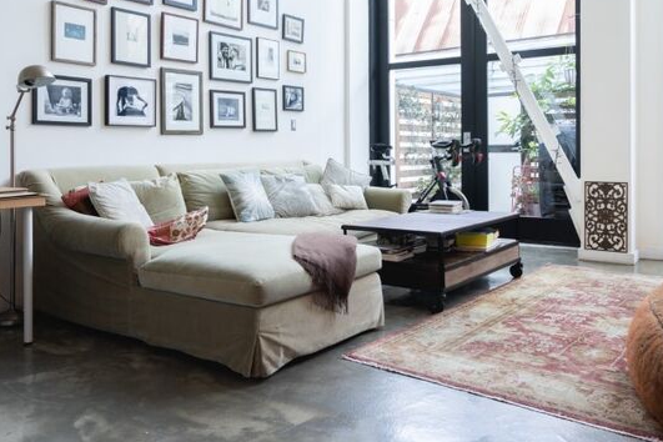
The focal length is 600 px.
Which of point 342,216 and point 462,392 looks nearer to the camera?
point 462,392

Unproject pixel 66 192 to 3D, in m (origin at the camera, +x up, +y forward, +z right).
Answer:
(0.19, 3.69, -1.59)

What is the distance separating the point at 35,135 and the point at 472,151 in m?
3.83

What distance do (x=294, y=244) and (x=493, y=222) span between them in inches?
65.5

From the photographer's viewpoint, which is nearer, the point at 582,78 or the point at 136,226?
the point at 136,226

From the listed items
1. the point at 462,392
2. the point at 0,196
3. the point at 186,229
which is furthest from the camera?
the point at 186,229

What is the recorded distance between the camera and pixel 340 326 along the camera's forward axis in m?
3.04

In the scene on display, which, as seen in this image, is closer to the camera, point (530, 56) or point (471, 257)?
point (471, 257)

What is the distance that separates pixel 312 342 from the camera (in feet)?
9.39

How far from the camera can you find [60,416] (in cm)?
232

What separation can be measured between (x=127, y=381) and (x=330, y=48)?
435 centimetres

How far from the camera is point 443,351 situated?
290 centimetres

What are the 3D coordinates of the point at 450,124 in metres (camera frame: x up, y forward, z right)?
(1.05, 6.34, 1.28)

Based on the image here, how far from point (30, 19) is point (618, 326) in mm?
3888

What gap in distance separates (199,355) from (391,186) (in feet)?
13.5

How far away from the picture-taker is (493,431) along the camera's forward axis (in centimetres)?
212

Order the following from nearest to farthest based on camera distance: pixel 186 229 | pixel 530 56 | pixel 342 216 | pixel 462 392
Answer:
pixel 462 392 → pixel 186 229 → pixel 342 216 → pixel 530 56

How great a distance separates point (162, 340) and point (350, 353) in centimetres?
88

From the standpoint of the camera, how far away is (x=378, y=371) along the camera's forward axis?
8.85 feet

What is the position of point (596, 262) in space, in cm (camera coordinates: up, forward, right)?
(-33, 499, 220)

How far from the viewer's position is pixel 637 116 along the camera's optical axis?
5.11 m

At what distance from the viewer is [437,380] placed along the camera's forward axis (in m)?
2.56

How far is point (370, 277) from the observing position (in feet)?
10.6
